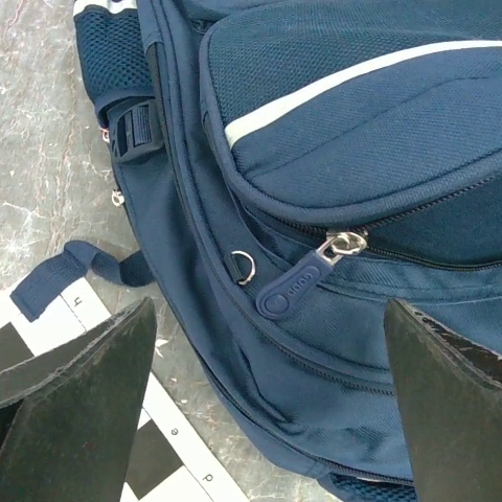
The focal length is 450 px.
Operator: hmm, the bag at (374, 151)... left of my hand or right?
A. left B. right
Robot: B
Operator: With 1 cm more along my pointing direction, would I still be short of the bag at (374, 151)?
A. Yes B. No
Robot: A
